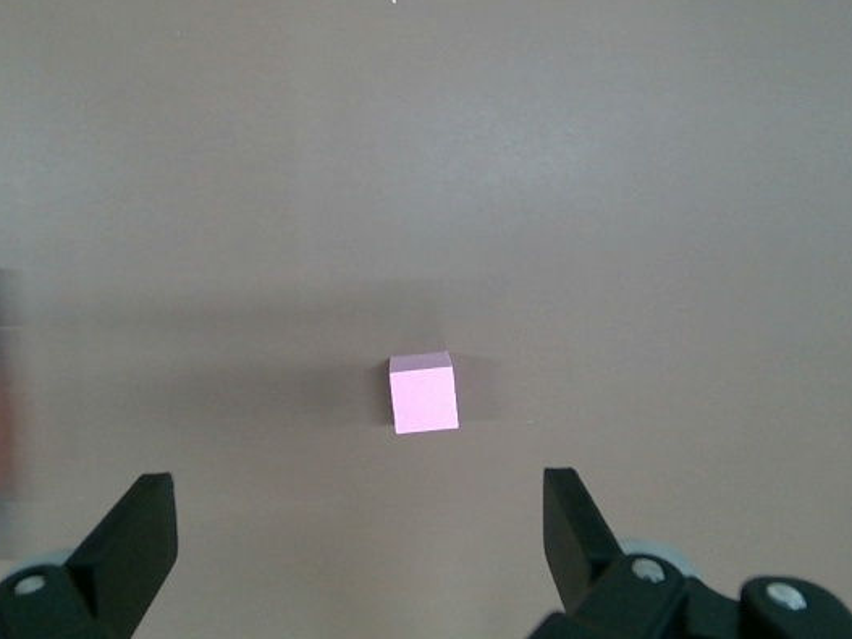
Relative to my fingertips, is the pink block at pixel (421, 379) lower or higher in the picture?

higher

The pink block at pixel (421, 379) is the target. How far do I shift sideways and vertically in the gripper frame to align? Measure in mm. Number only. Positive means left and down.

[-33, 108]

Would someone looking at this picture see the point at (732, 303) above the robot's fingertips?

yes

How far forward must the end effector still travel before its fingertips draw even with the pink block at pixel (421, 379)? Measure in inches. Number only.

16.5

